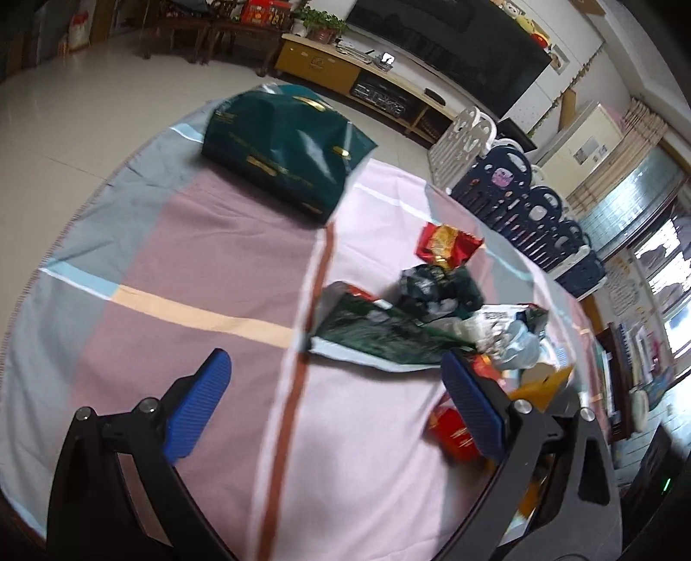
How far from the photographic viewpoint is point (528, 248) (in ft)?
4.895

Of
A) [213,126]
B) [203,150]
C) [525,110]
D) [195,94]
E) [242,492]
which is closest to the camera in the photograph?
[242,492]

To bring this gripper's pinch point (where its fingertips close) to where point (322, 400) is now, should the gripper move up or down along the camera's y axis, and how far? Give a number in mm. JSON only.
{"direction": "down", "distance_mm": 48}

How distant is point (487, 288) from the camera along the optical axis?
0.330 m

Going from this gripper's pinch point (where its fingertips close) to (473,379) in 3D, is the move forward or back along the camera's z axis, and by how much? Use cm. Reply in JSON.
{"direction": "back", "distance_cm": 4.8}

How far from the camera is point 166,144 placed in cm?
21.0

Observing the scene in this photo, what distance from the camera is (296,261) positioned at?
0.214m

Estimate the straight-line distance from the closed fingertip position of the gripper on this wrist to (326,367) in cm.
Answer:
5.6

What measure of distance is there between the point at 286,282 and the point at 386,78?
2.021m

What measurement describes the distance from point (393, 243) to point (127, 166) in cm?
28.7

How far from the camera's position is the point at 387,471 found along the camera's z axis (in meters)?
0.151

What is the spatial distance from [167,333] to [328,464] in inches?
5.23

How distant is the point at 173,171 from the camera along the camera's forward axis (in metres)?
0.203

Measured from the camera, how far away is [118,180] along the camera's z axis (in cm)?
16.8

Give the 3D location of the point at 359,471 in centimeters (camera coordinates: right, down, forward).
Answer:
(1.7, 13.2, 14.5)

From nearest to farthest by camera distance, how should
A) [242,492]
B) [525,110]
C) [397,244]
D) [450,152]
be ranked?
[242,492] < [397,244] < [450,152] < [525,110]

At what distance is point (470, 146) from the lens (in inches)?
50.52

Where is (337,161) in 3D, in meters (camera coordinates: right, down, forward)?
(0.003, -0.096, 0.206)

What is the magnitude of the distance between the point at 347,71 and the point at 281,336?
2.065 meters

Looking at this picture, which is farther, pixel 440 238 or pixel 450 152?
pixel 450 152

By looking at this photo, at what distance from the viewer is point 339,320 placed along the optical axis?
17.4 cm

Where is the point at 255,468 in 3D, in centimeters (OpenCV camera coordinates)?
(-4.7, 11.3, 12.3)

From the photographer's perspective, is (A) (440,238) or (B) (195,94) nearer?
(A) (440,238)

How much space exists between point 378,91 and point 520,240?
1509mm

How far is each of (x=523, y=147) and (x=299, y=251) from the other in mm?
2812

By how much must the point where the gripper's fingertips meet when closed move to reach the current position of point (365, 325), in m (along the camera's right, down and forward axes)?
(0.021, -0.002, 0.046)

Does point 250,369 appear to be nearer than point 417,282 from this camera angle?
Yes
